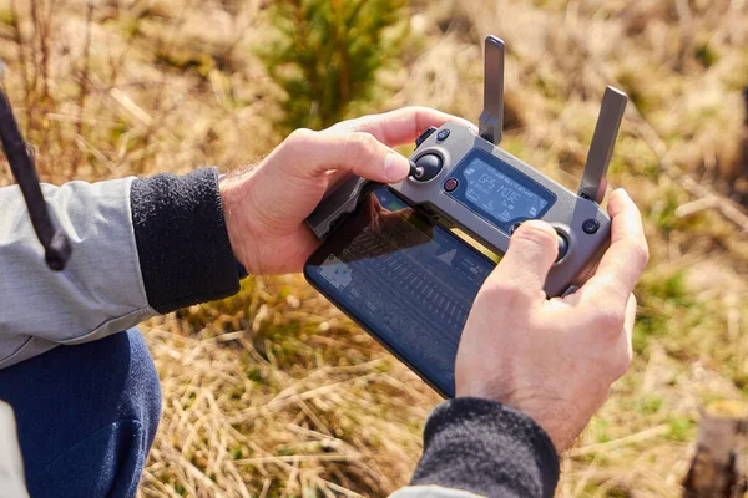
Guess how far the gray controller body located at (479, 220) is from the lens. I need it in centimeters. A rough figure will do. 71
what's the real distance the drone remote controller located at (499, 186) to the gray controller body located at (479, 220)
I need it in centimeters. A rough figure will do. 3
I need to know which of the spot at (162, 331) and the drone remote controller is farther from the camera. spot at (162, 331)
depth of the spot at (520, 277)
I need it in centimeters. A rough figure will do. 63
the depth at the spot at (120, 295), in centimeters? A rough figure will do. 70
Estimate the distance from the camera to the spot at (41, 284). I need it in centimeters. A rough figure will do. 69
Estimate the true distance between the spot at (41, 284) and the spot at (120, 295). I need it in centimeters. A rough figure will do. 5
